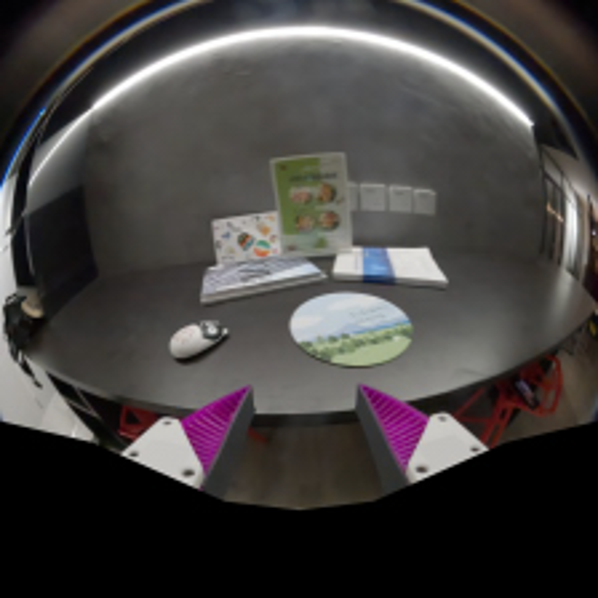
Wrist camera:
What's farther from the viewpoint: the round mouse mat at (351,329) or the blue-and-white booklet at (393,265)? Answer in a sentence. -> In terms of distance to the camera, between the round mouse mat at (351,329) and the blue-and-white booklet at (393,265) the larger belongs to the blue-and-white booklet.
Please tell me the depth of the leaflet at (311,201) as seen from the camera. Roughly is fine. Answer in a sentence. -> Seen from the camera, the leaflet at (311,201) lies at a depth of 641 mm.
how far past the surface at (332,385) is the surface at (383,238), depth-wise
Roughly is fine. Answer in a sentence. -> The depth gap between the surface at (332,385) and the farther surface at (383,238) is 479 mm.
Who is nearer to the camera, the surface at (348,407) or the surface at (340,225)? Answer in a sentence. -> Between the surface at (348,407) and the surface at (340,225), the one more in the foreground is the surface at (348,407).
